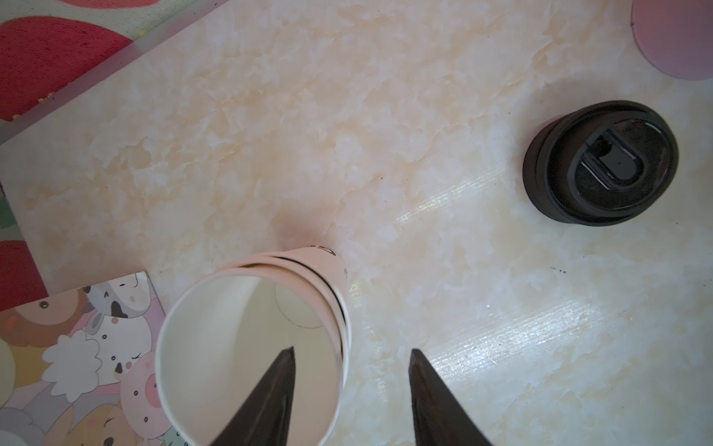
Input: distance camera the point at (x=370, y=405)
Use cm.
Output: 25.3 cm.
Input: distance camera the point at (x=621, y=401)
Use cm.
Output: 22.9 cm.
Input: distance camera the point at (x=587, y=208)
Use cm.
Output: 19.0 cm.
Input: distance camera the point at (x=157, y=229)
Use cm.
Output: 26.8 cm.
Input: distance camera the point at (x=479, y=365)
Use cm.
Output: 24.0 cm.
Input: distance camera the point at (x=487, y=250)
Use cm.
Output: 23.4 cm.
